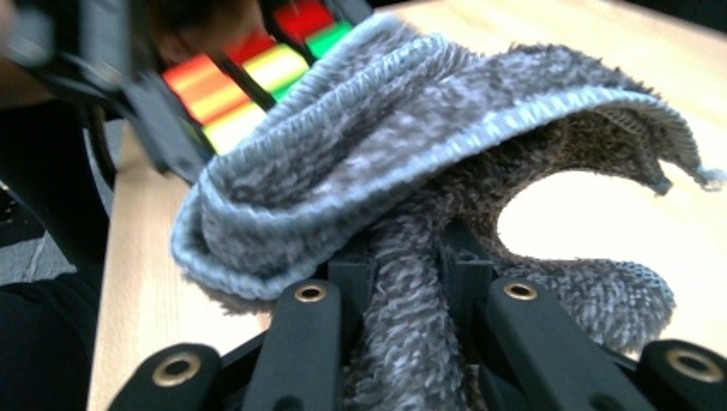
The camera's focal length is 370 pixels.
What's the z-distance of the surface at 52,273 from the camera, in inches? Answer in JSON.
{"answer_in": 41.9}
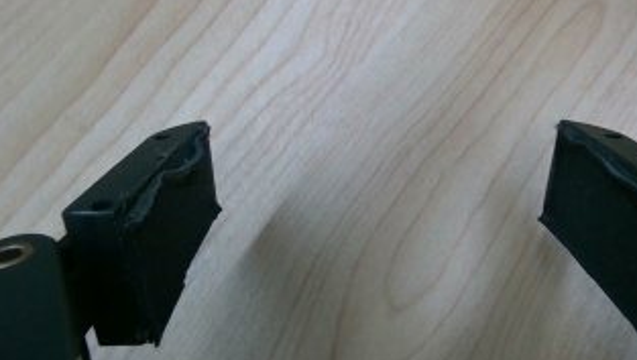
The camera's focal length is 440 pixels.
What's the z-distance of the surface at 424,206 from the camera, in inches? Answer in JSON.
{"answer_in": 4.4}
